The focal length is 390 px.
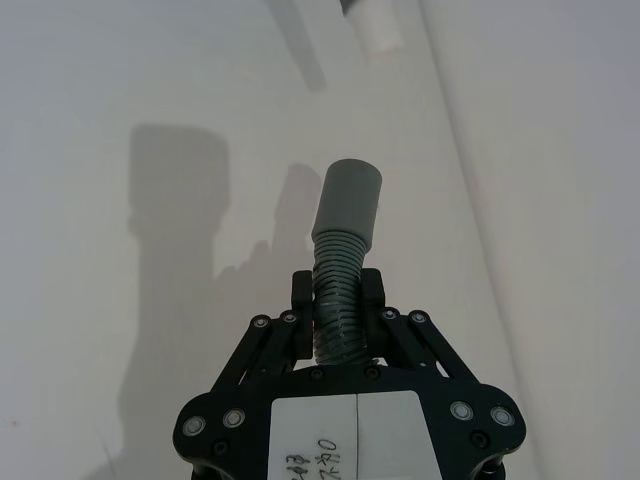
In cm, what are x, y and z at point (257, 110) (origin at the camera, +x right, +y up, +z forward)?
(-3.8, 7.6, 22.9)

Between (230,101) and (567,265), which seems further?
(567,265)

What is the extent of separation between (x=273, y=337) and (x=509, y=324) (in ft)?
0.82

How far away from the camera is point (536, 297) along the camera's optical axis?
0.34 metres

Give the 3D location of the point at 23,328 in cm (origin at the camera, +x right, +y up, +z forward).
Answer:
(-11.8, -3.5, 15.3)

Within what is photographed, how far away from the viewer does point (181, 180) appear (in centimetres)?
19.7

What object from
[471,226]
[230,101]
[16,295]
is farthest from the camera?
[471,226]

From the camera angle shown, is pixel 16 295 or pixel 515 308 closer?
pixel 16 295

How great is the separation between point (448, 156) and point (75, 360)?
28.5 centimetres

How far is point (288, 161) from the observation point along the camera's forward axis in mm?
234

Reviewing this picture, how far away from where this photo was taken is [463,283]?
30.0 cm

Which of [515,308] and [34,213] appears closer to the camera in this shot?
[34,213]

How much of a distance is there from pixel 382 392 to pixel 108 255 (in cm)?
13.4

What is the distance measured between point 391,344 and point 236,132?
0.14 metres

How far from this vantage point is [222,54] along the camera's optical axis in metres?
0.22

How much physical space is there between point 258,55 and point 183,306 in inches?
6.09

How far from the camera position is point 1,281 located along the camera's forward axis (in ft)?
0.50

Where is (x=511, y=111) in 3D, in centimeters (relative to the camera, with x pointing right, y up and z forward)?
(17.4, 11.8, 35.7)

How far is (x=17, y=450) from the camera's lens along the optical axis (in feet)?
0.48

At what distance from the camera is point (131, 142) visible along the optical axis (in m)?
0.19

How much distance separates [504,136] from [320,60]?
0.20m

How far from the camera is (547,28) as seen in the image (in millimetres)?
337

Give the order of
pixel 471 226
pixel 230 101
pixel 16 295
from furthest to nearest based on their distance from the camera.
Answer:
pixel 471 226, pixel 230 101, pixel 16 295
